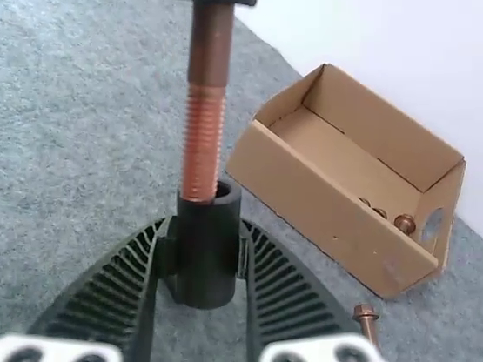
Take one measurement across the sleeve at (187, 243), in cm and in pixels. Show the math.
True size ≈ 2.5 cm
Edge pixels: (158, 242), (238, 246)
Apparent size = √((238 − 158)² + (246 − 242)²) = 80 px
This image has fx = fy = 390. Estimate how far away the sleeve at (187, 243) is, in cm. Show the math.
Distance = focal length × true size ÷ apparent size = 390 × 2.5 ÷ 80 = 12.2 cm
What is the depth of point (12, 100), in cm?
34.0
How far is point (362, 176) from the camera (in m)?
0.45
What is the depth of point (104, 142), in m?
0.35
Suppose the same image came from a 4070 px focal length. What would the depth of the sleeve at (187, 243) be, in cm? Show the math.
Distance = focal length × true size ÷ apparent size = 4070 × 2.5 ÷ 80 = 127.2 cm
